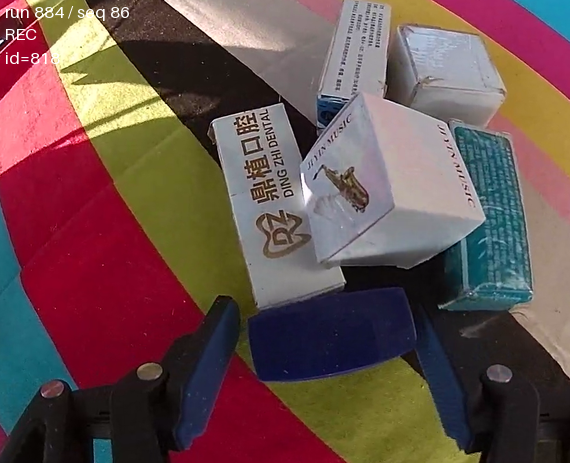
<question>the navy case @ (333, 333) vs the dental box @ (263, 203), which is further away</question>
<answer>In this photo, of the navy case @ (333, 333) and the dental box @ (263, 203), the more distant one is the dental box.</answer>
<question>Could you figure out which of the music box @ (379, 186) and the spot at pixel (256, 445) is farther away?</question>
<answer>Of the music box @ (379, 186) and the spot at pixel (256, 445), the one with the larger depth is the spot at pixel (256, 445).</answer>
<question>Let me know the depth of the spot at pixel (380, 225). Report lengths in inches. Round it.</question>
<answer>Relative to the camera, the spot at pixel (380, 225) sits at a depth of 4 inches.</answer>
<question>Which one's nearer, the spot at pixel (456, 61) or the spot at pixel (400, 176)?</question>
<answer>Between the spot at pixel (456, 61) and the spot at pixel (400, 176), the one that comes first in depth is the spot at pixel (400, 176).</answer>
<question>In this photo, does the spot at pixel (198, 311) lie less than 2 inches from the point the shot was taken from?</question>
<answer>No</answer>
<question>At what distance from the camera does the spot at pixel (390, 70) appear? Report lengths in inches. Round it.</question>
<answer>Measured from the camera, the spot at pixel (390, 70) is 5 inches away.</answer>
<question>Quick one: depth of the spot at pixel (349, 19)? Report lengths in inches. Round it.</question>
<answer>The depth of the spot at pixel (349, 19) is 5 inches.</answer>
